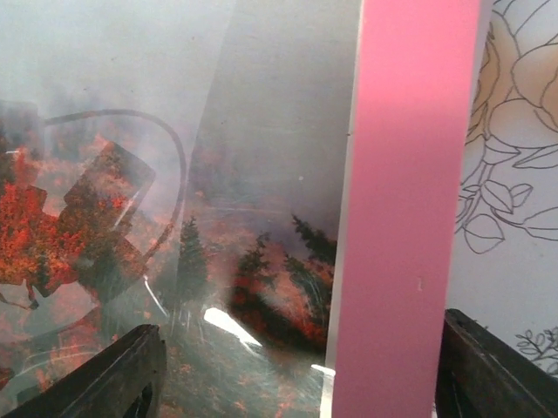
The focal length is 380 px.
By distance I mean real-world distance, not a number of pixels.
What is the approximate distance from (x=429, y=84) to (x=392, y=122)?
0.010m

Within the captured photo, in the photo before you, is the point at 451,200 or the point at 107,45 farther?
the point at 107,45

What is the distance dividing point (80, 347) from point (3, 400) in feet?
0.175

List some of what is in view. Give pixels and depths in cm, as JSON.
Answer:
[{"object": "pink bar", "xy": [404, 219], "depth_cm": 8.2}]

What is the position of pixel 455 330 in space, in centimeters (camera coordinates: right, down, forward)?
(4.1, 2.9, 8.7)

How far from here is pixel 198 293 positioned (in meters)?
0.117

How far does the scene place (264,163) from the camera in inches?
4.10

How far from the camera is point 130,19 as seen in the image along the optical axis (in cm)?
11.5

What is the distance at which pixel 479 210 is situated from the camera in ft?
0.304

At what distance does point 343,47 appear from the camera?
0.096 m

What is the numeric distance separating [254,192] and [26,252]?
95 mm

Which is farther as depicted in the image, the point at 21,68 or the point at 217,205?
the point at 21,68

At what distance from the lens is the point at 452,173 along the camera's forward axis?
79mm

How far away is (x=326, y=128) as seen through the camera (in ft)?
0.323

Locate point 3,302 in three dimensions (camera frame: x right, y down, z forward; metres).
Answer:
(-0.109, 0.037, 0.145)

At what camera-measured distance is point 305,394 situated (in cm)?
10.9

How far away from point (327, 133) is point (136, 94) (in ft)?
0.203

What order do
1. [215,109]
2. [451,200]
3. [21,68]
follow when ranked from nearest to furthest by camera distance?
[451,200], [215,109], [21,68]
